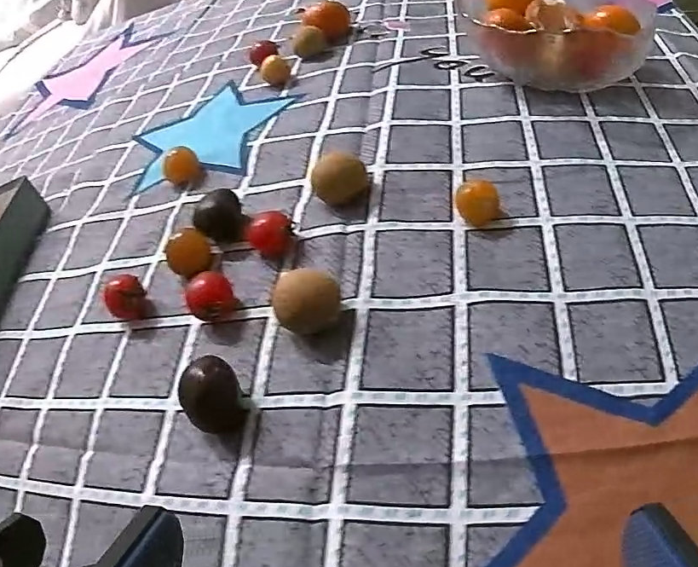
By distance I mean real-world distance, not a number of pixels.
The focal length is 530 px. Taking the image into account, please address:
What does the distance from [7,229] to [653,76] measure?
1.429 ft

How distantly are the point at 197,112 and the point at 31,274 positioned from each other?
0.167 m

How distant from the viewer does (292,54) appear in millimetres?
398

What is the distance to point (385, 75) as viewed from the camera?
0.336 m

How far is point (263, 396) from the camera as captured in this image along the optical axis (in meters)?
0.197

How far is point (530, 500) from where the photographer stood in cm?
14.8

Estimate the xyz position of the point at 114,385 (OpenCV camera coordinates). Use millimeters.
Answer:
(-108, 43, 220)

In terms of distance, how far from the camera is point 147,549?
0.090 meters

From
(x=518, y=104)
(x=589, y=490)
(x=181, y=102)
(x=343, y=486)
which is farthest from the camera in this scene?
(x=181, y=102)

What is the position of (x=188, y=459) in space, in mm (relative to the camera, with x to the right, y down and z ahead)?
(-63, 65, 187)

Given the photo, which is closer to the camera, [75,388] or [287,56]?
[75,388]

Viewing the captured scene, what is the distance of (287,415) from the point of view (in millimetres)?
189

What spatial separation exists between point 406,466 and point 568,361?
70 mm

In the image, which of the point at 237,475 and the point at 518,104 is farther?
the point at 518,104

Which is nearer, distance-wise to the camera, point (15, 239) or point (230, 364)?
point (230, 364)

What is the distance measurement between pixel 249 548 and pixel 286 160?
208mm

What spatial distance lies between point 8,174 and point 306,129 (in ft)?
1.063

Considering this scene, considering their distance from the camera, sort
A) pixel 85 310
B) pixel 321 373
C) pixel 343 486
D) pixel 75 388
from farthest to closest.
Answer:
pixel 85 310, pixel 75 388, pixel 321 373, pixel 343 486

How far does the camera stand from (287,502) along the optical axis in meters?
0.166

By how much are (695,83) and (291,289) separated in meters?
0.289

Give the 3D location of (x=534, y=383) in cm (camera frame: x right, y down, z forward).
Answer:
(6.5, 3.4, 17.4)

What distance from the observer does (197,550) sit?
0.162 meters

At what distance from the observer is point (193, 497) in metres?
0.176
